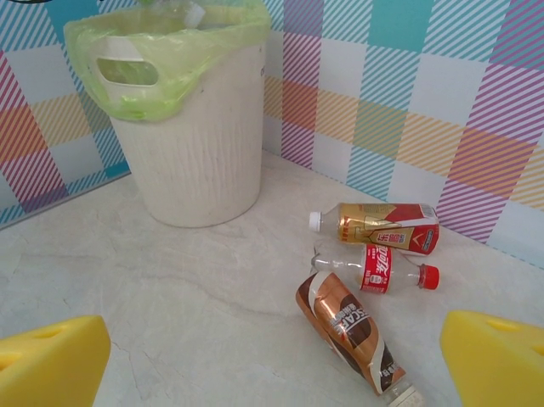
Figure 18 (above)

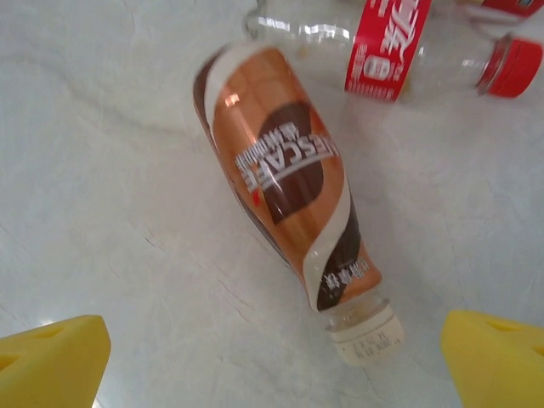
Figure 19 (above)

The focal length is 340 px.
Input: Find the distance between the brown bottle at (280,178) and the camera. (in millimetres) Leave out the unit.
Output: 149
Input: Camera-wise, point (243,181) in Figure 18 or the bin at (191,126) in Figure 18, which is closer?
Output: bin at (191,126) in Figure 18
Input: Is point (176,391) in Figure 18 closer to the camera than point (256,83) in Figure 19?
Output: no
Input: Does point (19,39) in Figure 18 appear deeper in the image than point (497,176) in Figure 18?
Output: yes
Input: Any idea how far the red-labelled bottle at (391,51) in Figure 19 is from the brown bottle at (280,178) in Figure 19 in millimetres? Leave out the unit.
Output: 91
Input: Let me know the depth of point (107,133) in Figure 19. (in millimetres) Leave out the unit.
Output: 235
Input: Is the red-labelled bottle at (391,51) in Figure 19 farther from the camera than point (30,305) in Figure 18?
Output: no
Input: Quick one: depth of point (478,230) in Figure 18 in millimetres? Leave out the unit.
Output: 529
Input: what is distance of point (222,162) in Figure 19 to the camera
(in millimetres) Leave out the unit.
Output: 172
